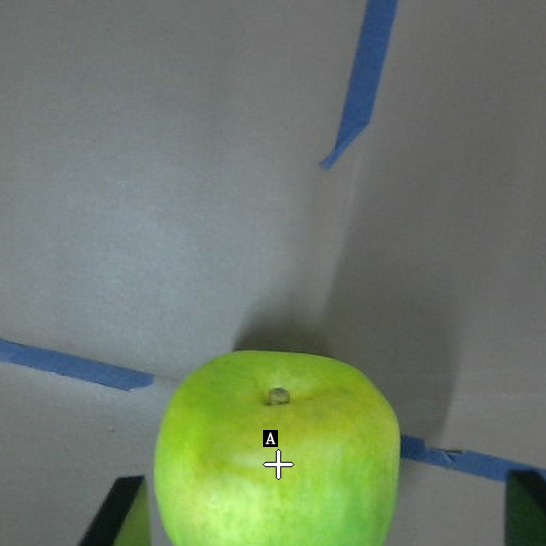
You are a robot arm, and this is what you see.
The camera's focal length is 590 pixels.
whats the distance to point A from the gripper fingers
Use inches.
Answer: approx. 0.5 inches
